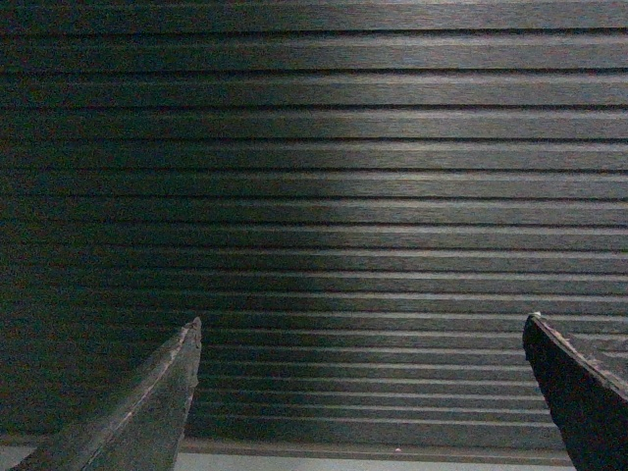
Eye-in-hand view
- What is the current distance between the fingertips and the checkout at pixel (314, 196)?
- 20.6 cm
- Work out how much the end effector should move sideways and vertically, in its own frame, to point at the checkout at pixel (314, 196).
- left by 1.8 cm, down by 4.9 cm
